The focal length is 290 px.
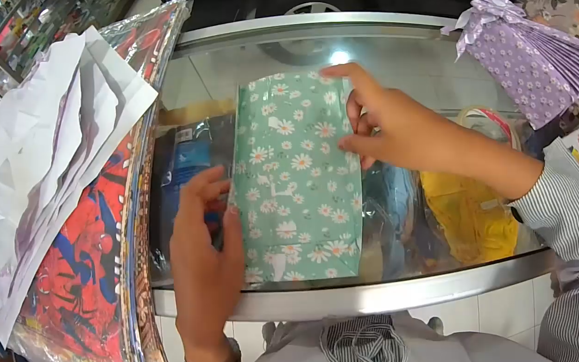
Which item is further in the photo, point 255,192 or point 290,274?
point 255,192

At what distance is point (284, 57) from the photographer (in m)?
1.47

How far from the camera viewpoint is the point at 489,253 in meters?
0.36

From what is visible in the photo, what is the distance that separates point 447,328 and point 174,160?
1.44 metres

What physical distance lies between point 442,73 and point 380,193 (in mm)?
1774

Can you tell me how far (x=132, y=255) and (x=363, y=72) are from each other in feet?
0.91

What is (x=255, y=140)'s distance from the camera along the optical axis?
11.43 inches

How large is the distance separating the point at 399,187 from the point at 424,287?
217mm

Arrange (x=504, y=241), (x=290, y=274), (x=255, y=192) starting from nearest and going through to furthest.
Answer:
1. (x=290, y=274)
2. (x=255, y=192)
3. (x=504, y=241)

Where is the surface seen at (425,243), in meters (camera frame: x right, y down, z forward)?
(0.210, 0.098, 0.401)

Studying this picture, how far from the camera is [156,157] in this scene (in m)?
0.48

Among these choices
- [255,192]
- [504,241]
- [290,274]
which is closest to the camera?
[290,274]

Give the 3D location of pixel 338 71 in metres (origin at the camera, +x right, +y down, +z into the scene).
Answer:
(0.042, -0.096, 0.232)

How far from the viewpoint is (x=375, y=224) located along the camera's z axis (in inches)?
15.59

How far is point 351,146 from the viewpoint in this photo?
0.25m

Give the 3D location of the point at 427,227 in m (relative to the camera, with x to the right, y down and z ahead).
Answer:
(0.216, 0.073, 0.409)

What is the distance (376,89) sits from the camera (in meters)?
0.21

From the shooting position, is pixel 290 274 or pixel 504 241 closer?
pixel 290 274

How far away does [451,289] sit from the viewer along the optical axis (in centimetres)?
23.1

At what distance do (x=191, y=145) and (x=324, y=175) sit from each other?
0.987 ft

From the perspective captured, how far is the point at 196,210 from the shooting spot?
0.21 meters

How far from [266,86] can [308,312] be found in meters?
0.23
